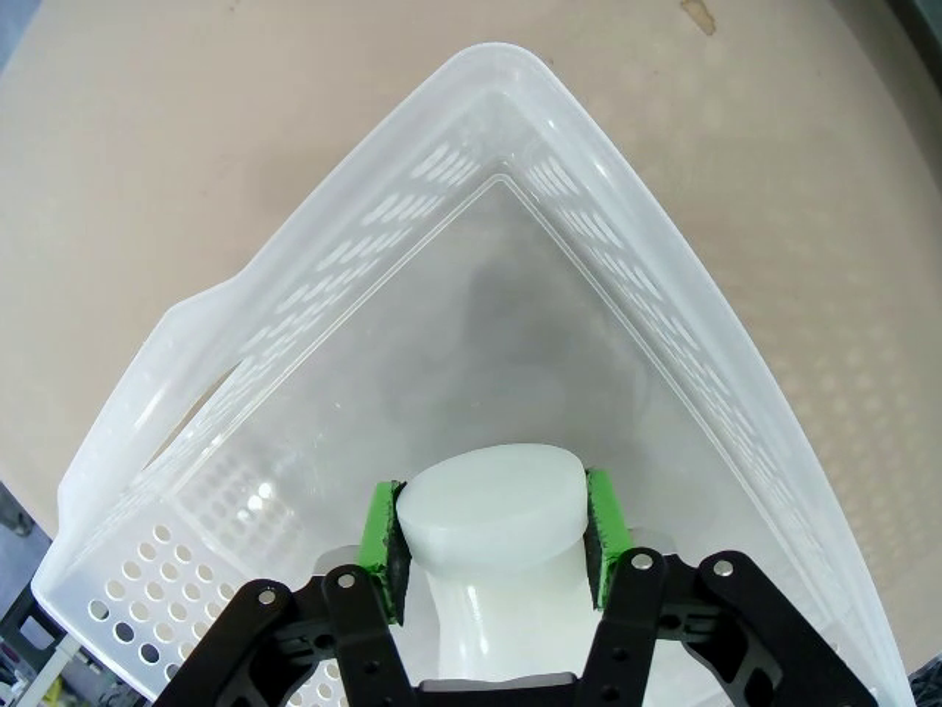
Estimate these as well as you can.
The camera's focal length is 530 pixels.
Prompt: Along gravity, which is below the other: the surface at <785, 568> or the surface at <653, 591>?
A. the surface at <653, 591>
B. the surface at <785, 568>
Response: B.

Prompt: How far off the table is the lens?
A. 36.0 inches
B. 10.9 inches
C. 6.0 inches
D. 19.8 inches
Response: C.

